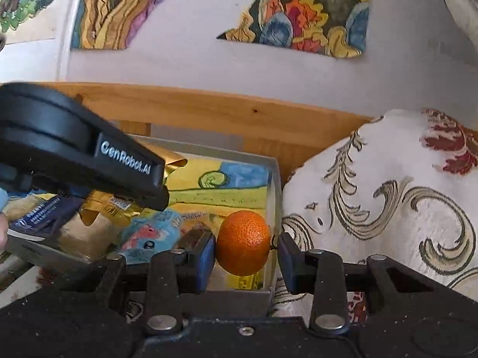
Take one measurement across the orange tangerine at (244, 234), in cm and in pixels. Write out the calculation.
Real size ≈ 3.3 cm
Endpoints: (239, 275), (247, 210)
Apparent size = √((247 - 239)² + (275 - 210)²) = 65 px
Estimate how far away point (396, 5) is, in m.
0.391
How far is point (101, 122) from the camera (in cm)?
9.0
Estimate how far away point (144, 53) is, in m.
0.443
